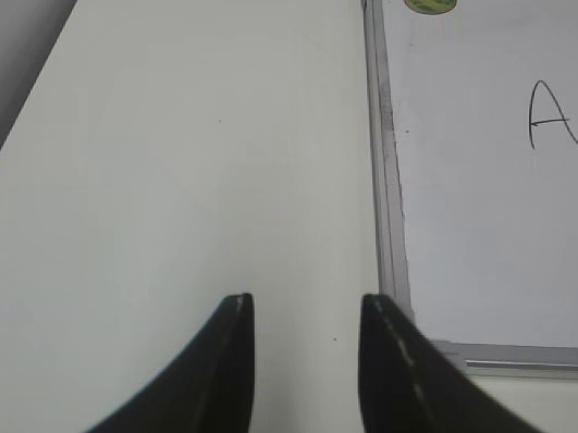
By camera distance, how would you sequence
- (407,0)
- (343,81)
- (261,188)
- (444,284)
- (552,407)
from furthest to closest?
(407,0)
(343,81)
(261,188)
(444,284)
(552,407)

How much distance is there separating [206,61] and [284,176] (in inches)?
6.95

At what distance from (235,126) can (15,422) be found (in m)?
0.28

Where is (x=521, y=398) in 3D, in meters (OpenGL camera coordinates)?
(0.143, -0.111, -0.337)

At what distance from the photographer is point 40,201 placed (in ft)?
1.44

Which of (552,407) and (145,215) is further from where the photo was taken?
(145,215)

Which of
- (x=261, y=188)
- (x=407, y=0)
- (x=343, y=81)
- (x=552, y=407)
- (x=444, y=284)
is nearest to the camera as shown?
(x=552, y=407)

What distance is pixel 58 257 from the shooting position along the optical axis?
406mm

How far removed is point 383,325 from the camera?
0.328 ft

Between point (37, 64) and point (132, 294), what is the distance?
34.2cm

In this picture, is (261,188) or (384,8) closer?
(261,188)

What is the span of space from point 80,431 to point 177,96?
0.30m

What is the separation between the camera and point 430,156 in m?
0.46

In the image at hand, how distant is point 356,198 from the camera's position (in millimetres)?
431

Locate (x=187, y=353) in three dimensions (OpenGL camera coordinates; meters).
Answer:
(-0.017, -0.023, -0.092)

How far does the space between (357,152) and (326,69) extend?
0.12 m

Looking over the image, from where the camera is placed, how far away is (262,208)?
1.405ft

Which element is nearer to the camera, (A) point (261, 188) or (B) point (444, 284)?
(B) point (444, 284)

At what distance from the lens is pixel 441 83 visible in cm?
51.0

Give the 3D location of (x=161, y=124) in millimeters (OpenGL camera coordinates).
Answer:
(-117, 84, -488)

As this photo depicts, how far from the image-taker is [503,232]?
0.41 metres

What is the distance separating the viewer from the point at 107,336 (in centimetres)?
36.8

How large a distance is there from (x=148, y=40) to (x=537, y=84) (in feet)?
1.29
